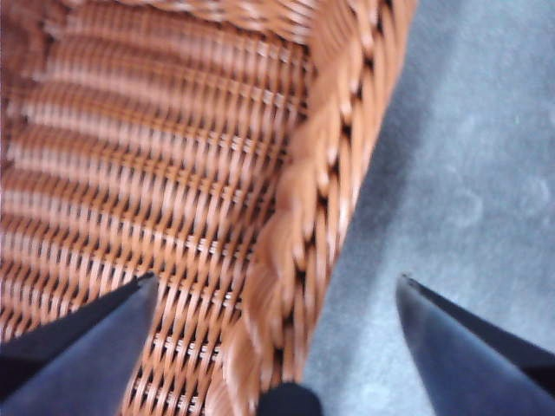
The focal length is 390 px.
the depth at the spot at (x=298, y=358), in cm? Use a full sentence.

The distance from the camera to the spot at (x=298, y=358) is 11.1 centimeters.

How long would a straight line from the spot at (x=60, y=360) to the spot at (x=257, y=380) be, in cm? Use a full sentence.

The vector from the spot at (x=60, y=360) to the spot at (x=257, y=380) has a length of 5.0 centimeters.

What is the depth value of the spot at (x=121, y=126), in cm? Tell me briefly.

The spot at (x=121, y=126) sits 17.7 centimeters from the camera.

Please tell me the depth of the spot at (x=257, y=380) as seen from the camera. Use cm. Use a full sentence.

The camera is separated from the spot at (x=257, y=380) by 10.8 centimeters.

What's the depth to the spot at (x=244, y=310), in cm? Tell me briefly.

The spot at (x=244, y=310) is at a depth of 11.7 centimeters.

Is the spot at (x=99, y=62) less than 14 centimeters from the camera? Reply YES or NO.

NO.

